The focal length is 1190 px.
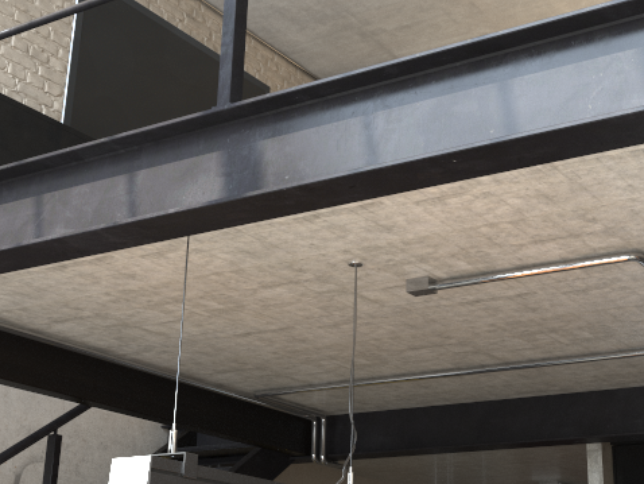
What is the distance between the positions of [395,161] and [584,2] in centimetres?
566

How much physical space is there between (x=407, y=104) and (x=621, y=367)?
2.88 metres

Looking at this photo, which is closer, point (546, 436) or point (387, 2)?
point (546, 436)

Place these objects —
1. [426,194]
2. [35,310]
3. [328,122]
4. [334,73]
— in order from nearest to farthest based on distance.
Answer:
1. [328,122]
2. [426,194]
3. [35,310]
4. [334,73]

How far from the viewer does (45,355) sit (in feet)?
15.8

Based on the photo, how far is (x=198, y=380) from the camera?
5575 mm

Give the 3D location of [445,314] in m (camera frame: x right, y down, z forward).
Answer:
(0.45, 0.26, 4.34)

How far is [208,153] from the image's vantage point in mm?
2815

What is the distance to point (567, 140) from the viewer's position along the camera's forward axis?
2272 mm

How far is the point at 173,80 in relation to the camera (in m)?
5.28

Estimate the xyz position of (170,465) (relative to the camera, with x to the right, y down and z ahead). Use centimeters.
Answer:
(-36, 52, 284)

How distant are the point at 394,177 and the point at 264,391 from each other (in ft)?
11.0

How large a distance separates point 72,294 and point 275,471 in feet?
7.46

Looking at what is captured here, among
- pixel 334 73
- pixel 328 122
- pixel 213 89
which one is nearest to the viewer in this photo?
pixel 328 122

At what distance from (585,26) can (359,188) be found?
22.9 inches

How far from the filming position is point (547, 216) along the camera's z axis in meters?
3.32

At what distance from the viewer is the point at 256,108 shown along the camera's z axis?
2723 mm

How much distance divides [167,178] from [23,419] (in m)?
3.51

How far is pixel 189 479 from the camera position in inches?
114

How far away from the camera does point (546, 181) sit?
307 cm

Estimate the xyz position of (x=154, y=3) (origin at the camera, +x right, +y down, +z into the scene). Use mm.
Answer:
(-1048, -1491, 7396)

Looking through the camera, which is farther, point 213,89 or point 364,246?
point 213,89

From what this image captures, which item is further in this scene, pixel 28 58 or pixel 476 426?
pixel 28 58
